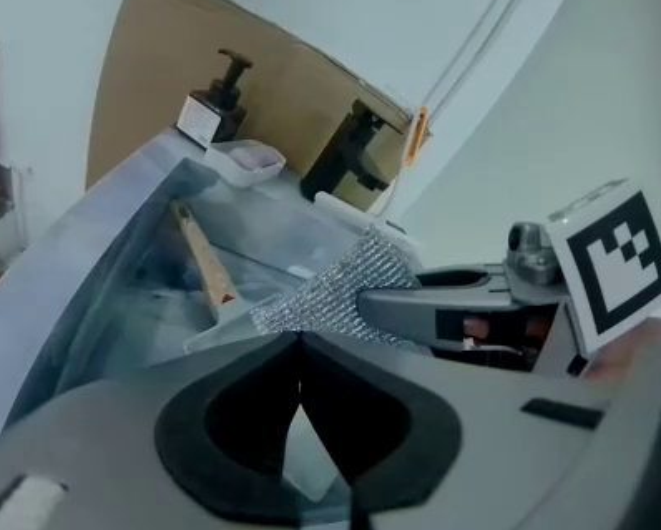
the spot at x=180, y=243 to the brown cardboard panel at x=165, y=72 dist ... 297 mm
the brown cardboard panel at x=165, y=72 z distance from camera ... 281 mm
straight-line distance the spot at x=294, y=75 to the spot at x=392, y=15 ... 205 mm
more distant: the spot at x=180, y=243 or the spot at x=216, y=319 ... the spot at x=180, y=243
